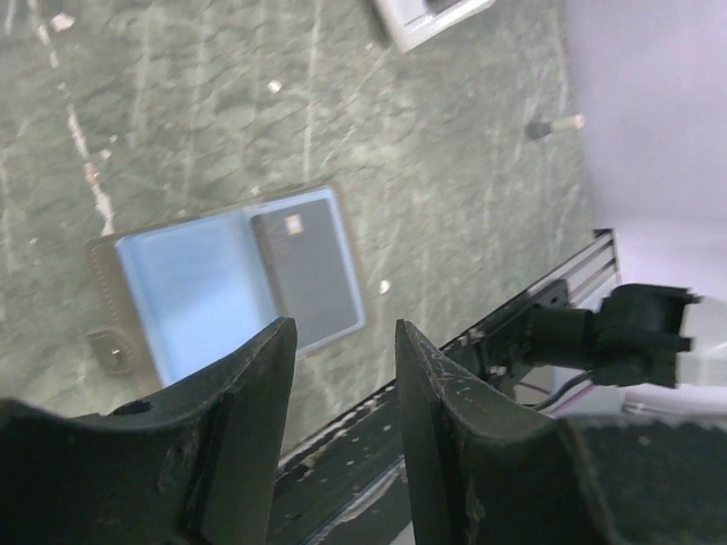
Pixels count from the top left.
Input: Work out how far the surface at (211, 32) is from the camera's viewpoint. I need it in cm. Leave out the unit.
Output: 25.0
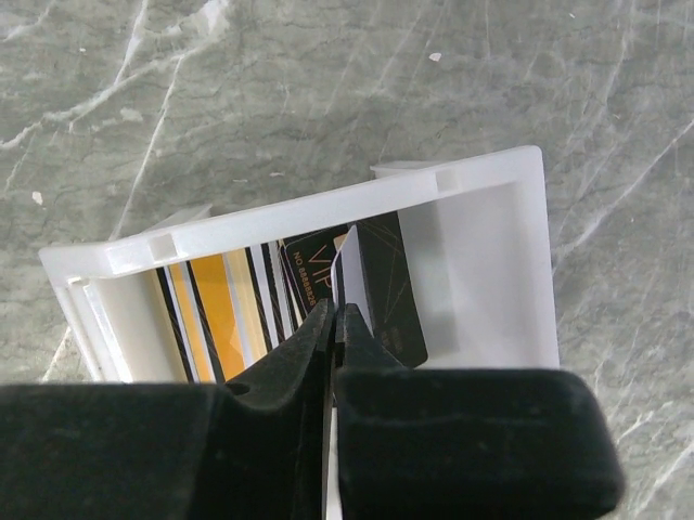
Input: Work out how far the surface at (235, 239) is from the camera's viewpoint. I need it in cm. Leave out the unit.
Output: 12.9
